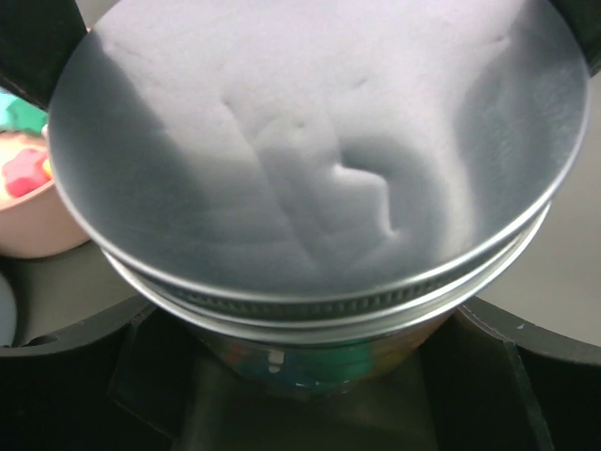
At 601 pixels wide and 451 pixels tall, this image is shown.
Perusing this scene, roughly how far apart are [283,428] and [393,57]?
109 mm

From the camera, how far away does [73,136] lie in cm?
6.1

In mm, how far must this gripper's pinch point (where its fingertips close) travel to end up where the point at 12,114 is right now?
138

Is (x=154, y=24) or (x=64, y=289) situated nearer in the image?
(x=154, y=24)

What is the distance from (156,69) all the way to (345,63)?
34mm

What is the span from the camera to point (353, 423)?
115 millimetres

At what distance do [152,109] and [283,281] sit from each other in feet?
0.12

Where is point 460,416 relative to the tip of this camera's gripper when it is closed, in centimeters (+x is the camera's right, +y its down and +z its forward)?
(3.9, 3.0, -5.6)

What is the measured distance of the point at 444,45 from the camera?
0.207 ft

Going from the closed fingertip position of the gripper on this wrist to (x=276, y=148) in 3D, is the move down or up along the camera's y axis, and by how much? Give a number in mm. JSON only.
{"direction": "up", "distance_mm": 31}

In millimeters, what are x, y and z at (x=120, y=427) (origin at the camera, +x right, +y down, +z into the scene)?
(-40, 43, 78)

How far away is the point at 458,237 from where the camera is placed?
5.0 centimetres

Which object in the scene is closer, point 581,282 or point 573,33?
point 573,33

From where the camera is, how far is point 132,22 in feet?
0.23

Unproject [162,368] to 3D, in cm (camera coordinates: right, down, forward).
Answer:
(-3.9, 3.9, 9.9)

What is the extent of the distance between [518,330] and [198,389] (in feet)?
0.32

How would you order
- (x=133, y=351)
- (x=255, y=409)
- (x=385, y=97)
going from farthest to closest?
1. (x=255, y=409)
2. (x=133, y=351)
3. (x=385, y=97)

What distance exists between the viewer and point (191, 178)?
0.185 feet

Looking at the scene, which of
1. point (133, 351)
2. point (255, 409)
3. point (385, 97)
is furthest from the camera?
point (255, 409)

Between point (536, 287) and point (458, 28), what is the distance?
0.11m

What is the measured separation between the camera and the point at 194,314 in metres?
0.06

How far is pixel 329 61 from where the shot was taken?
64mm

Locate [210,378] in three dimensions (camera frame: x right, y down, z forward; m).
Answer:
(-0.032, 0.051, 0.122)

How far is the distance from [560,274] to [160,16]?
151 millimetres

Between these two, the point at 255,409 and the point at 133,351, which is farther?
the point at 255,409

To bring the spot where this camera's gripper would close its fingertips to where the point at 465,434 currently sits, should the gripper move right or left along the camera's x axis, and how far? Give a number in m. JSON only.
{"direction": "right", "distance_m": 0.039}

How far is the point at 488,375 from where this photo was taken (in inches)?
3.09
